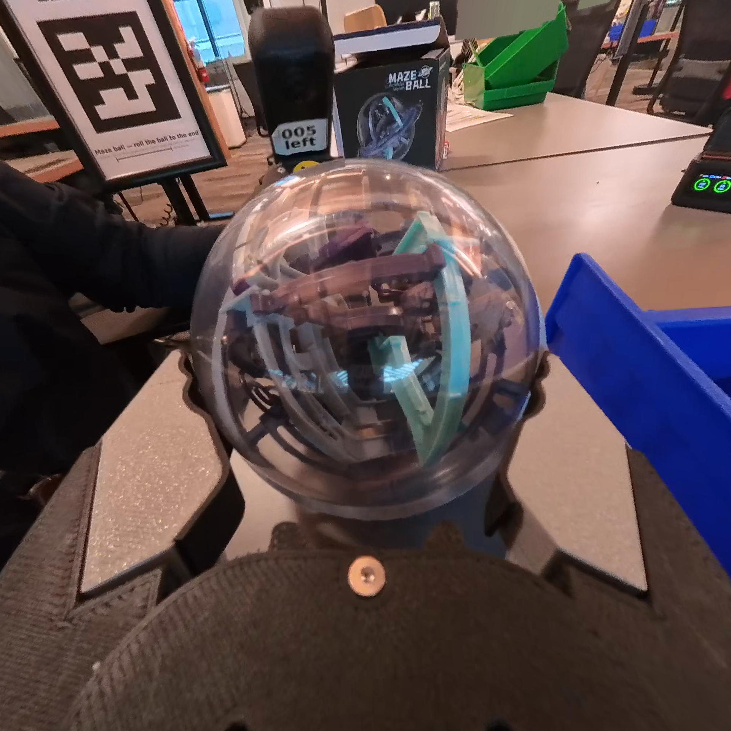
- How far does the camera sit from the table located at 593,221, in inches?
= 15.3
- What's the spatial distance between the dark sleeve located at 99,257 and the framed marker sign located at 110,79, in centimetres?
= 46.9
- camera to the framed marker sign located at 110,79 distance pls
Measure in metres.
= 0.548
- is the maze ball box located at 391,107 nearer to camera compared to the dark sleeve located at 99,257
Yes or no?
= no
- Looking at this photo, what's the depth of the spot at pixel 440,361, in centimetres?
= 9.9
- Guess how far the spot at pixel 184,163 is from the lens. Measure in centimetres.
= 63.0
